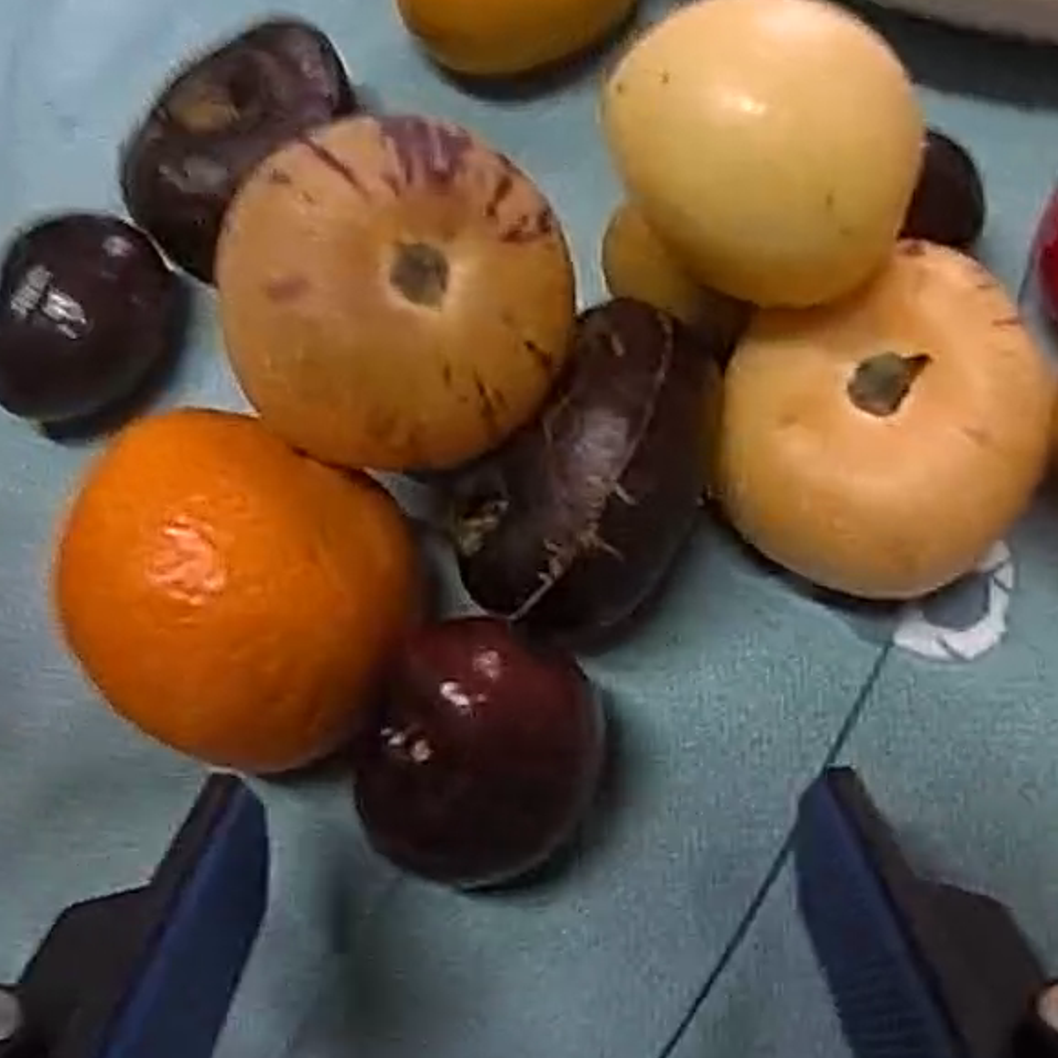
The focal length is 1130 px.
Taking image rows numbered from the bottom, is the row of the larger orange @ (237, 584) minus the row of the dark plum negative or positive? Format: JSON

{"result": "positive"}

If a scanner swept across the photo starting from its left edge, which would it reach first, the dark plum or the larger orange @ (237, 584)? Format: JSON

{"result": "the larger orange"}

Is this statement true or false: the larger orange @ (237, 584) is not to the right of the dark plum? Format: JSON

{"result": "true"}

